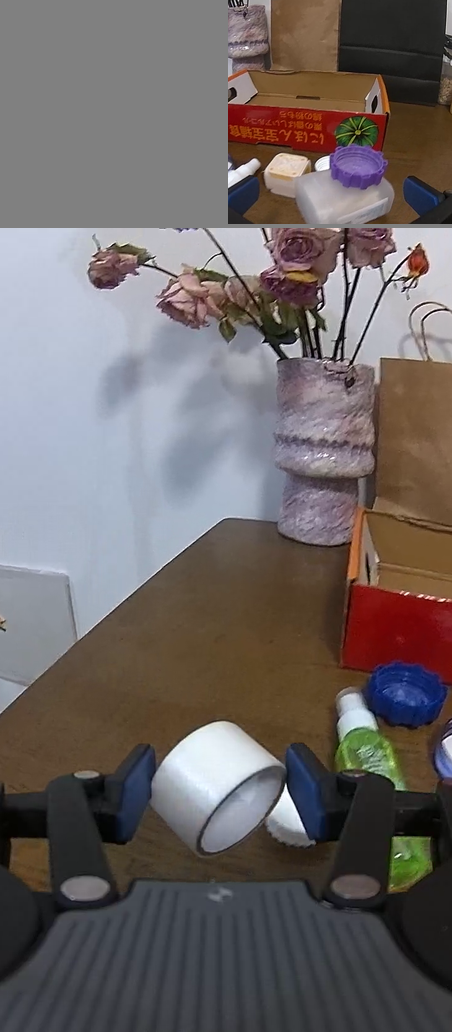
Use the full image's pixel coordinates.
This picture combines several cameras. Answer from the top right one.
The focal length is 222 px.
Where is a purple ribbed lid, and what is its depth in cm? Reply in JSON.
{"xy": [359, 167], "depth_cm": 19.9}
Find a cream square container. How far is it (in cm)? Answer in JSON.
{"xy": [287, 174], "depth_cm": 23.0}
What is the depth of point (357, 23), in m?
0.480
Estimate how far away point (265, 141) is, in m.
0.331
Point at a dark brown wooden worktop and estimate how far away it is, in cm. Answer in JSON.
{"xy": [436, 148], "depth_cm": 34.2}
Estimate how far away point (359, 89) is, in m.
0.503
